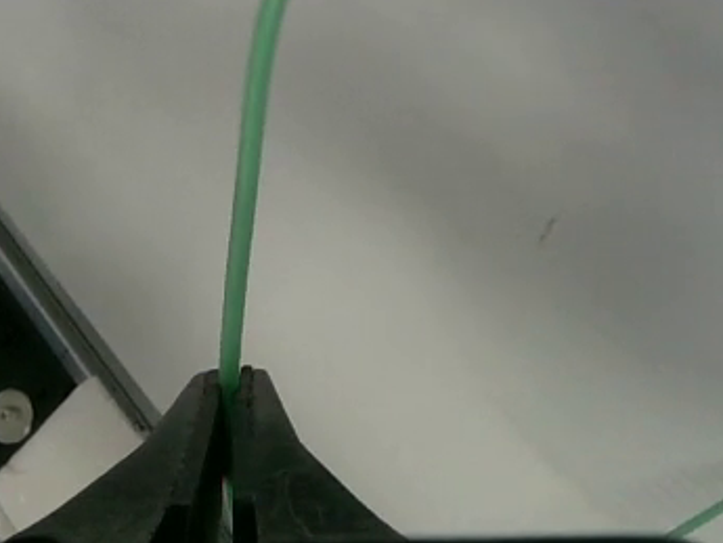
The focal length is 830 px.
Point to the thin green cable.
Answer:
(242, 191)

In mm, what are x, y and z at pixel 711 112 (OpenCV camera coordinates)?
(135, -62, 339)

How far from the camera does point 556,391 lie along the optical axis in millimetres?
338

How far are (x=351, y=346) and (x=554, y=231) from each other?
9.9 cm

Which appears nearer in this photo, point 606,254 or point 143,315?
point 606,254

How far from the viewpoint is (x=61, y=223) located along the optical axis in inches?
17.44

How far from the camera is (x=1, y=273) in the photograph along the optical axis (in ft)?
1.47

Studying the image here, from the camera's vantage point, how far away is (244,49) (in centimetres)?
42.3

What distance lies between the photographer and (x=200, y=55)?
0.43m

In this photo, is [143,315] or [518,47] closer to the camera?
[518,47]

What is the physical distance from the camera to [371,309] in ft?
1.22

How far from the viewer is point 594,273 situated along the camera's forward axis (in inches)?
13.46

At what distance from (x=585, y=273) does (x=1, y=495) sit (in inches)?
12.31

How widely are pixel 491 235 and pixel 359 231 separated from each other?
0.06m

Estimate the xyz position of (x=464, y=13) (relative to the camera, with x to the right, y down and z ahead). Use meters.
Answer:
(0.046, -0.117, 0.384)

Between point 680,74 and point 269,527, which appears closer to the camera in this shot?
point 269,527

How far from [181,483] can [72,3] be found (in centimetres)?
44.9

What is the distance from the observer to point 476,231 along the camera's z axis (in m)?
0.36
